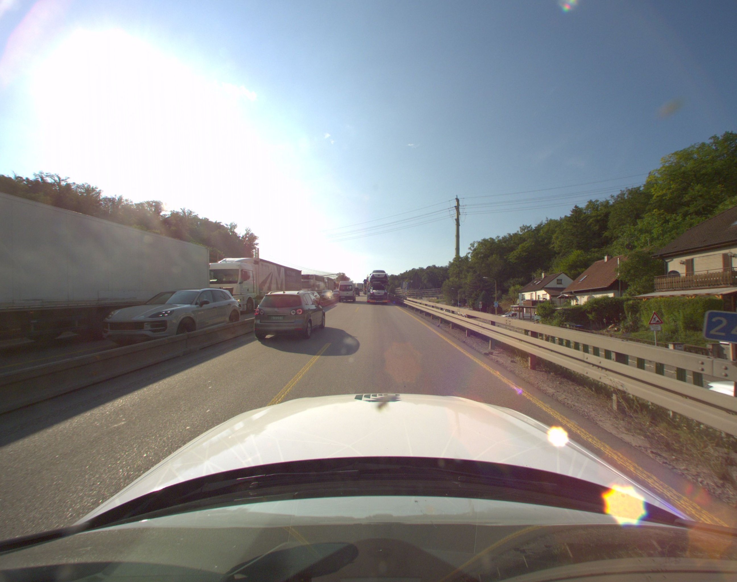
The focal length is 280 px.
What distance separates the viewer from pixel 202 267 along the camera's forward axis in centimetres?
1436

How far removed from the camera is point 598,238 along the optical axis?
72937 mm

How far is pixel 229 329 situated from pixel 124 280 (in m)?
4.61

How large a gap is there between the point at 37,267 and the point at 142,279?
3350 millimetres

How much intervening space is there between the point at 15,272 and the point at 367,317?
495 inches

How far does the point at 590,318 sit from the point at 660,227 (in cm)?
2322

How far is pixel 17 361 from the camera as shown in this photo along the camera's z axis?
20.9 ft

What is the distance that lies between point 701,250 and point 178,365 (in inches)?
1283

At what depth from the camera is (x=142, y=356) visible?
5658 mm

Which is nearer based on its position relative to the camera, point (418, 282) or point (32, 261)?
point (32, 261)

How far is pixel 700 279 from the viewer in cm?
1927

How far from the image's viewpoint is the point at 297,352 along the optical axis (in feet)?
22.8

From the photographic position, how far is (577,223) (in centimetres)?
6445

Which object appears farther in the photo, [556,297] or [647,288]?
[556,297]

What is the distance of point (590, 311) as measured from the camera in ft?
89.4

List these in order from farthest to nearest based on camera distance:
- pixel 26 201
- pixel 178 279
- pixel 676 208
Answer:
pixel 676 208 > pixel 178 279 > pixel 26 201

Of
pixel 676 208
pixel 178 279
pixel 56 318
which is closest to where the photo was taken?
pixel 56 318

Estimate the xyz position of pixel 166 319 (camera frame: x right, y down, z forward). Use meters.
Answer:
(-5.91, 0.84, 7.86)

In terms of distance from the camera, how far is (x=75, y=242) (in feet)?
27.2

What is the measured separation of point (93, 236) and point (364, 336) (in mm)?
9234

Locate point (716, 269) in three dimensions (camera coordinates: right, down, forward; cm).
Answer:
(2446, -138, 1968)

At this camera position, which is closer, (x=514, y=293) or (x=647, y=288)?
(x=647, y=288)

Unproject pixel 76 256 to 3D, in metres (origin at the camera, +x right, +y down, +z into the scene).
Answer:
(-8.95, -0.98, 8.29)
